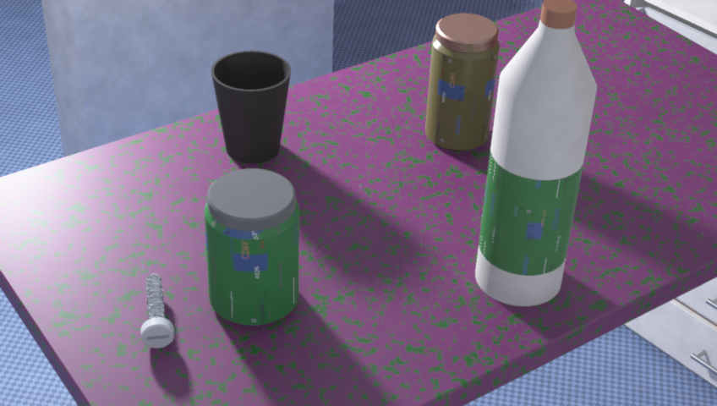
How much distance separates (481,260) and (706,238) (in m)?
0.271

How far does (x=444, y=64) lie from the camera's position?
131.8 cm

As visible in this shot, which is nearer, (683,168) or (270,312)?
(270,312)

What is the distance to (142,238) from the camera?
48.57 inches

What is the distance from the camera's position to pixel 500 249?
113.9 centimetres

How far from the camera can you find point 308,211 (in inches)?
50.45

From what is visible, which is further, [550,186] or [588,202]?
[588,202]

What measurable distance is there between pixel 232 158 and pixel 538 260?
404mm

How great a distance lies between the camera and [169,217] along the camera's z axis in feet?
4.144

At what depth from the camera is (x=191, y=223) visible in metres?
1.256

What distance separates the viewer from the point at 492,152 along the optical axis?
1103 millimetres

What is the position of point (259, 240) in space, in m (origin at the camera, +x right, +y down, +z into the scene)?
(-0.090, 0.034, 1.063)

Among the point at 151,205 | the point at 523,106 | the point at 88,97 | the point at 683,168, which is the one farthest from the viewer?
the point at 88,97

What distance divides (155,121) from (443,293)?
172.1 cm

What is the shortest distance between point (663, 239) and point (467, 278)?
229 mm

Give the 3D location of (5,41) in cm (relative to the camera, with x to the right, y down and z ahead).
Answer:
(-103.7, -47.6, 344.4)

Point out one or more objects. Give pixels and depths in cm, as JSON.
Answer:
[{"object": "bolt", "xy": [156, 321], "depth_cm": 108.8}]

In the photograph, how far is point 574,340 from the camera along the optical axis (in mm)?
1153
